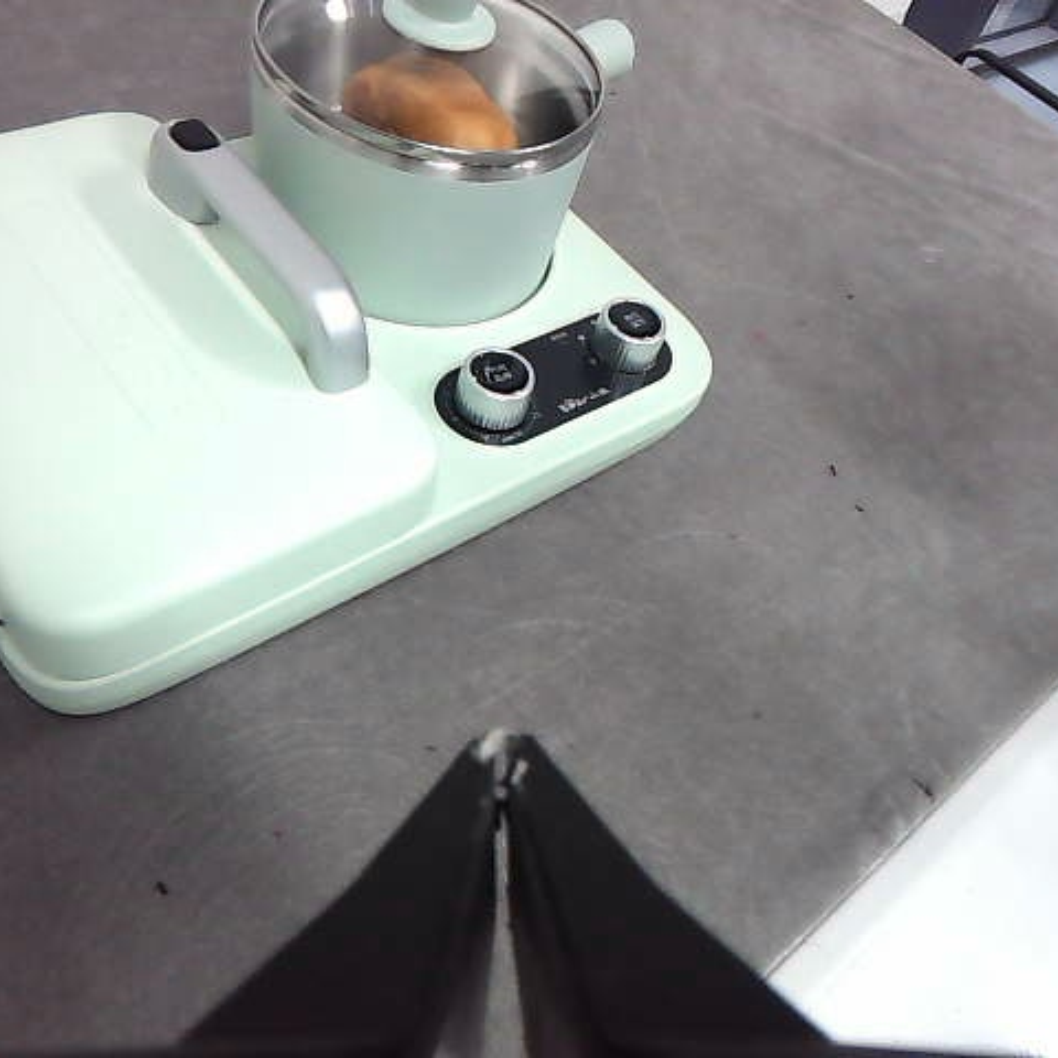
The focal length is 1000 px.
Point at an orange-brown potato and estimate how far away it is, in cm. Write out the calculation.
Pixel: (419, 98)
Opposite edges: (348, 85), (504, 112)
Size in the image = √((504 − 348)² + (112 − 85)²) = 158 px
True size ≈ 7.7 cm
Distance = focal length × true size / size in the image = 1000 × 7.7 / 158 = 48.7 cm
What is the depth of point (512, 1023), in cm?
35.1
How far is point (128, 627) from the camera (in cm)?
32.1
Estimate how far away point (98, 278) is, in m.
0.396
